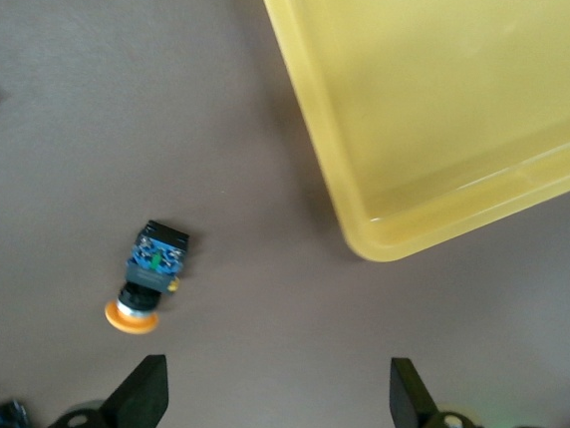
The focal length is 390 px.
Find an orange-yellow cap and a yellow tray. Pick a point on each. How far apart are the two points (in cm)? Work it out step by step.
Orange-yellow cap: at (134, 324), depth ≈ 27.7 cm
Yellow tray: at (459, 105), depth ≈ 29.6 cm
Difference in the image plane ≈ 29.3 cm
Depth difference = 29.6 − 27.7 = 1.9 cm
Straight-line distance = √(difference in the image plane² + depth difference²) = √(29.3² + 1.9²) = 29.4 cm
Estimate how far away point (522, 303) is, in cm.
38.2
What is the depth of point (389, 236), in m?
0.304
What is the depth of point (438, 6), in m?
0.267
